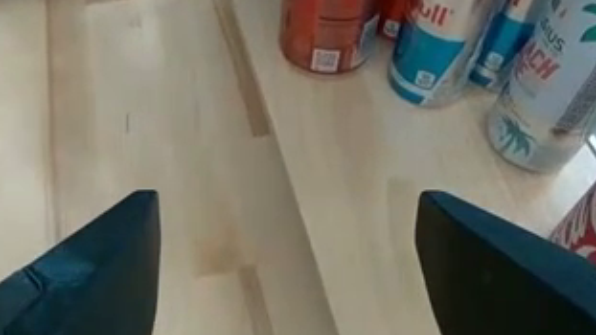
Between pixel (307, 66) and pixel (579, 67), the one lying at greater depth is pixel (307, 66).
In camera coordinates, pixel (577, 171) has a depth of four hundred two millimetres.
Pixel (361, 64) lies at roughly four hundred thirty-five millimetres from the camera.
The vector from pixel (589, 242) to pixel (259, 198) has a length of two hundred millimetres.
